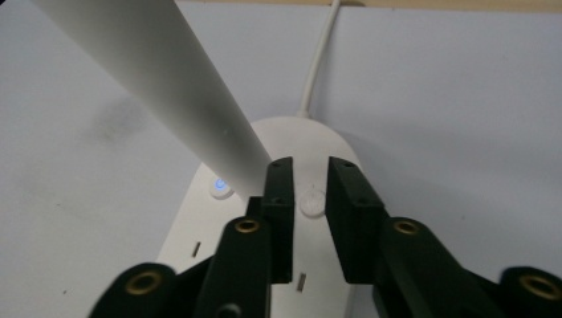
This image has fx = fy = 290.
<question>Compared with pixel (255, 35), is the round button at (312, 202) farther from the camera? Answer yes or no. Write absent for anything that's not in the picture.</question>
<answer>no</answer>
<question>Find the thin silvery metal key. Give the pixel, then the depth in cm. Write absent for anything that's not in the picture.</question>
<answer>absent</answer>
<question>Where in the image can you see the stem? Write absent for anything that's not in the picture.</question>
<answer>(166, 80)</answer>
